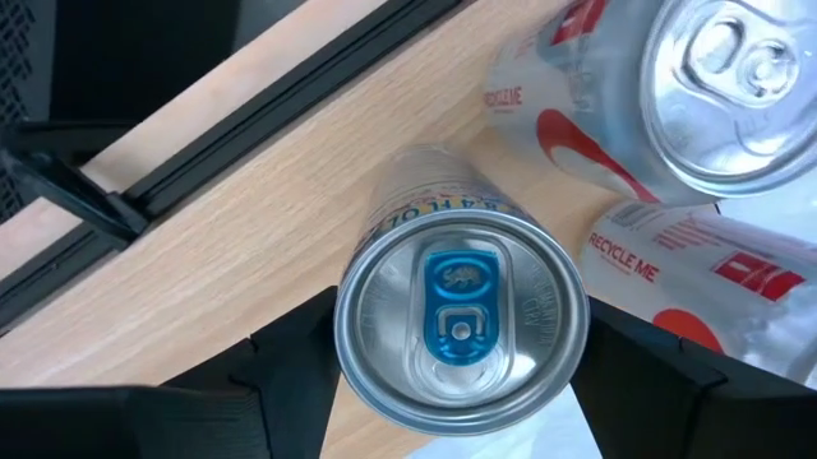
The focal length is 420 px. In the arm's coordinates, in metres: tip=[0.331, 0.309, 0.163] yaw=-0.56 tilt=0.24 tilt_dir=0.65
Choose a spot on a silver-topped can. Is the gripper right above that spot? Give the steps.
Silver-topped can: at (464, 314)
Where the gripper would land: (450, 305)
Gap right in the image ≈ -0.002 m
Gap up in the image ≈ 0.007 m (measured in the arm's xy plane; from this camera angle, the point appears below the landing spot)
Image right, in the arm's axes = (cos(yaw), sin(yaw)) = (cos(-0.56), sin(-0.56)) = (0.847, -0.531)
Image up, in the arm's axes = (-sin(yaw), cos(yaw)) = (0.531, 0.847)
Move = gap right × image right + gap up × image up = -0.002 × (0.847, -0.531) + 0.007 × (0.531, 0.847) = (0.002, 0.007) m
New position = tip + move = (0.331, 0.309) + (0.002, 0.007) = (0.333, 0.316) m
Distance to move = √(0.002² + 0.007²) = 0.007 m
Lined up (within 0.02 m)? 0.007 < 0.02, so yes
